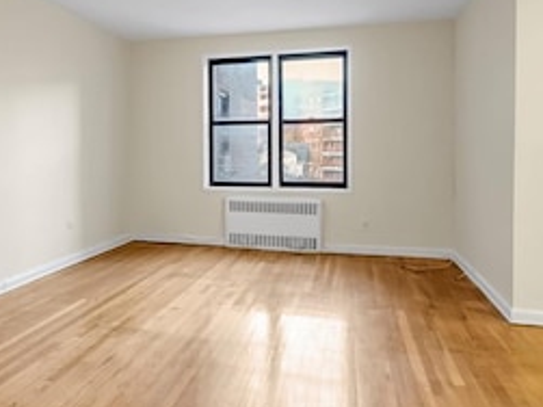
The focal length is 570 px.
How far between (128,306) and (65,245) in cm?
164

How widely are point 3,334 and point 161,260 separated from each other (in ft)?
8.47

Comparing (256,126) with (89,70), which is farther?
(256,126)

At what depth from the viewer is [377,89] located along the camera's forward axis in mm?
6621

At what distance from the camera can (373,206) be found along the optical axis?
6.76 meters

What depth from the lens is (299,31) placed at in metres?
6.66

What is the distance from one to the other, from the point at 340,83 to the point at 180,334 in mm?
4104

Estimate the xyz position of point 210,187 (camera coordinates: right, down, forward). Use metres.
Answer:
(-0.79, -0.22, 6.98)

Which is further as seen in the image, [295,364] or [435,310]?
[435,310]

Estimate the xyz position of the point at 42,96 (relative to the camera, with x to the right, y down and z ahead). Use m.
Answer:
(-2.11, -0.99, 4.83)

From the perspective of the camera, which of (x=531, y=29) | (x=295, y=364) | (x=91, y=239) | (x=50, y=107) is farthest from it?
(x=91, y=239)

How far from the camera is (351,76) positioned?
21.8 feet

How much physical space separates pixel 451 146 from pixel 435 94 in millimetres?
580

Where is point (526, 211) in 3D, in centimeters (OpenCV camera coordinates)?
(162, 2, 425)

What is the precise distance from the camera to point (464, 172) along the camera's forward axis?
600 cm

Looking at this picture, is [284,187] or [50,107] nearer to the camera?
[50,107]

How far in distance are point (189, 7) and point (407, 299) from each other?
10.6 ft

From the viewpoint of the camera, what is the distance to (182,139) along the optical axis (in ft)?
22.8

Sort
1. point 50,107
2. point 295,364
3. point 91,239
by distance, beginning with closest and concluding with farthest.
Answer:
point 295,364
point 50,107
point 91,239

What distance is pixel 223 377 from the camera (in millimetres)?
3003

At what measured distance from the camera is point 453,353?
362 centimetres

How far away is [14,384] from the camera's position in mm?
2698

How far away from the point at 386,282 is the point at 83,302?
8.70 feet
